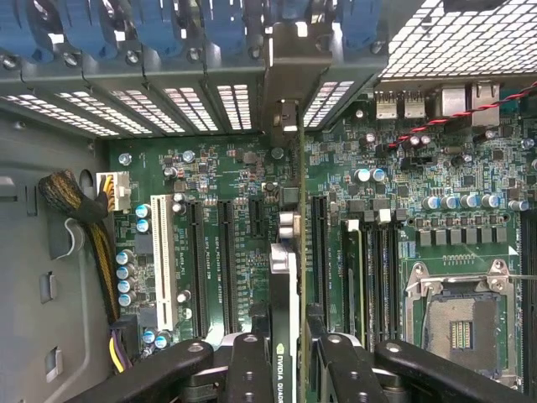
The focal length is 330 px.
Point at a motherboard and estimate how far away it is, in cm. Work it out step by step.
Position in the image: (413, 241)
Endpoints: (115, 234), (521, 245)
Size in the image = √((521 - 115)² + (245 - 234)²) = 406 px
Actual size ≈ 27.8 cm
Depth = focal length × actual size / size in the image = 330 × 27.8 / 406 = 22.6 cm
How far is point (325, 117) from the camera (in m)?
0.185
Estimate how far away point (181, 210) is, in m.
0.215
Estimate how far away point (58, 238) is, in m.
0.168
